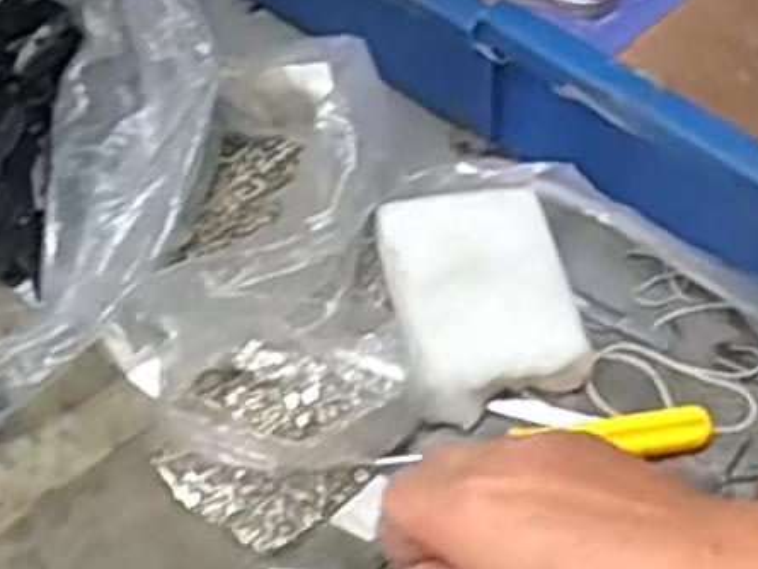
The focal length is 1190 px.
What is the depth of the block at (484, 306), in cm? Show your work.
Edge pixels: (398, 198), (467, 428)
Real size ≈ 8.7 cm
Size in pixels = √((467 − 398)² + (428 − 198)²) = 240 px
Depth = focal length × real size / size in pixels = 1190 × 8.7 / 240 = 43.1 cm
